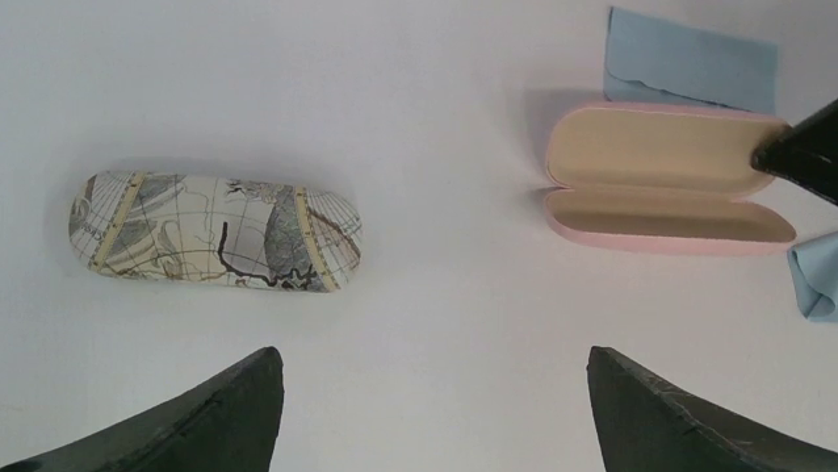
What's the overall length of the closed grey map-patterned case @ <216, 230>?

160 mm

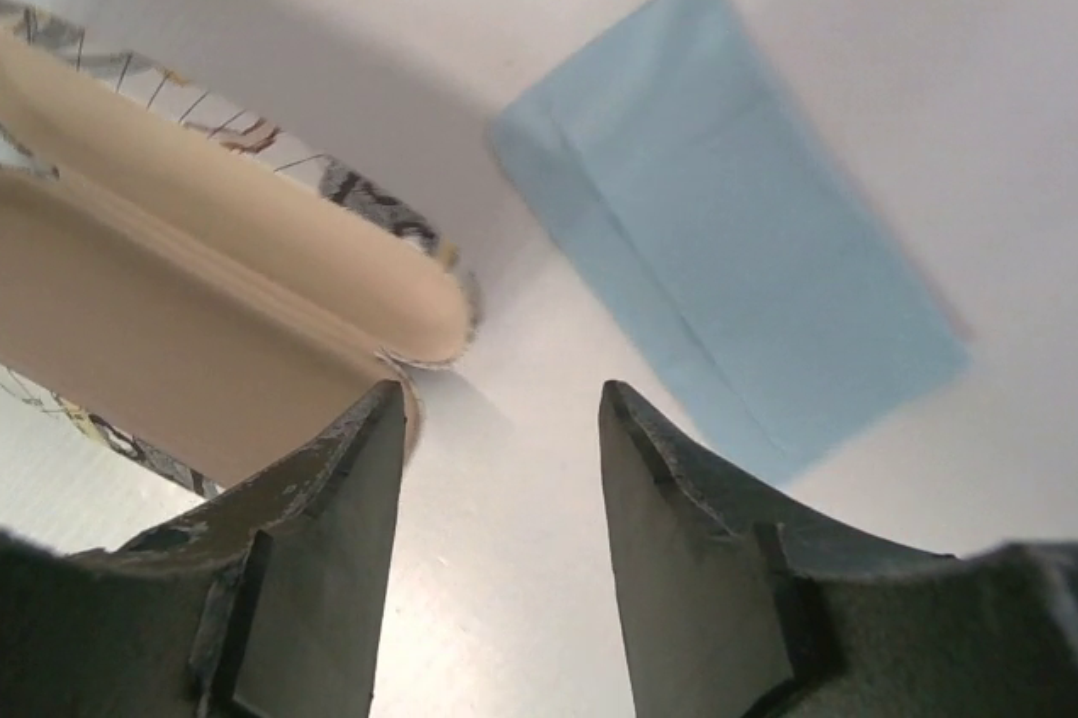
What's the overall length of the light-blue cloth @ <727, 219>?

139 mm

